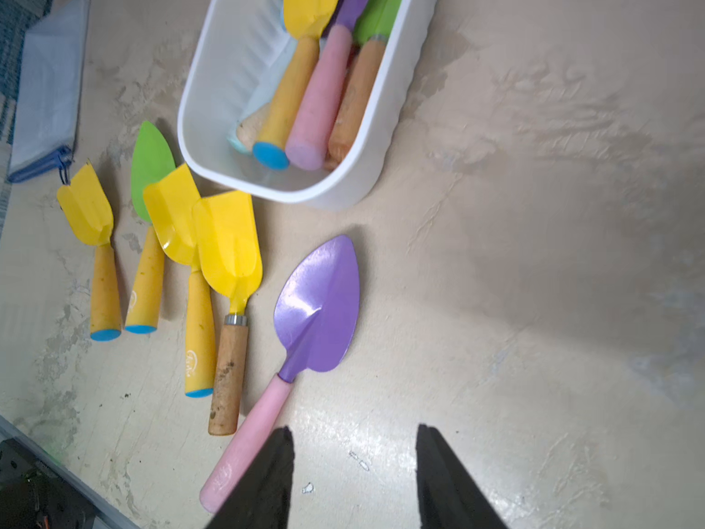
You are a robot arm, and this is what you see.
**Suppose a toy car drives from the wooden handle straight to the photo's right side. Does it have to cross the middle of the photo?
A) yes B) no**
A

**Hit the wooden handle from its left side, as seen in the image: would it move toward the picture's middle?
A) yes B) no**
A

